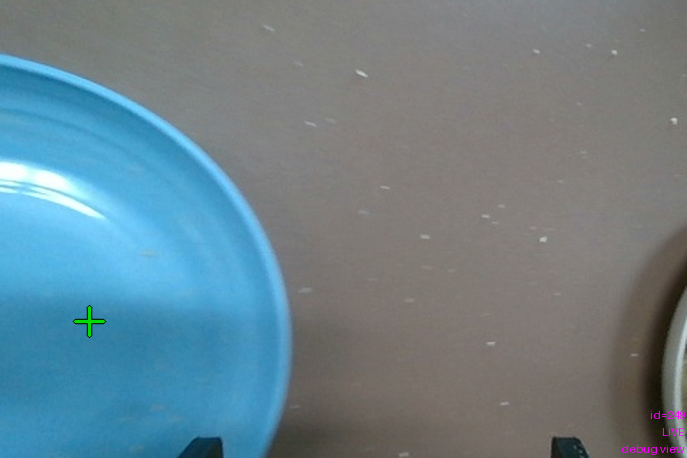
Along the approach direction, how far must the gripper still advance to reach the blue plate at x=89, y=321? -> 1.5 inches
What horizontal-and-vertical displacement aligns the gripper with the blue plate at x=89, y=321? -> left by 4.4 inches, up by 1.1 inches
